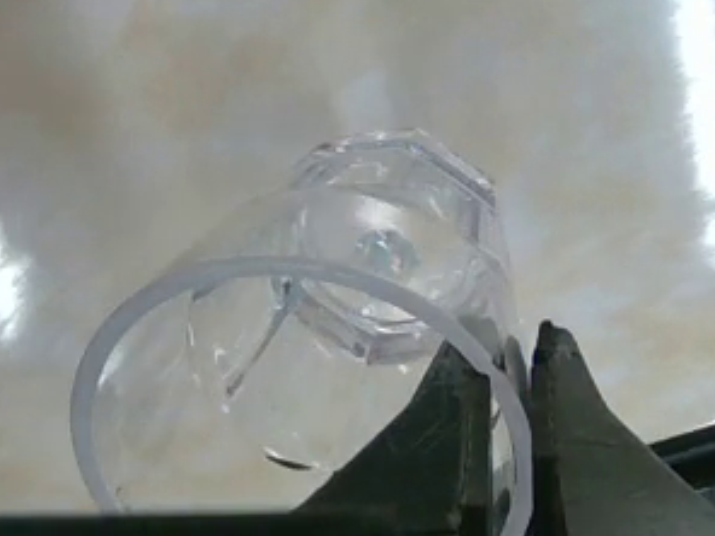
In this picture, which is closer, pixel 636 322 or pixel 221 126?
pixel 221 126

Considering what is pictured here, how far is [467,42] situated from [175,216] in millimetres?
88

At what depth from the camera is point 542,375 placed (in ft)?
0.391

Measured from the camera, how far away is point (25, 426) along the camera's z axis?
0.273 metres

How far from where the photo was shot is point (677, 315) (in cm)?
26.9

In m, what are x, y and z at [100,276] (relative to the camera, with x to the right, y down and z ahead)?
(-0.065, 0.002, 0.259)

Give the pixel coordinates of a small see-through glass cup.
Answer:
(295,363)

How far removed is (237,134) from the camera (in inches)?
9.70

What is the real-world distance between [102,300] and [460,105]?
10.7cm

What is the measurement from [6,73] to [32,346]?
72 millimetres

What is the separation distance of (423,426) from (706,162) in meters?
0.180

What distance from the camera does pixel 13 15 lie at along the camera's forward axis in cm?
23.5

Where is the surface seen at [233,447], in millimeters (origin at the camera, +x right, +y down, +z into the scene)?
(-33, 49, 268)

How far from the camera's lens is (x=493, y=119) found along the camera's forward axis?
0.247 m

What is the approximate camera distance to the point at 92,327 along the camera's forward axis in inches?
10.38

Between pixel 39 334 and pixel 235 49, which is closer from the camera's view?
pixel 235 49

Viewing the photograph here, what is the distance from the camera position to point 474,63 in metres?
0.241
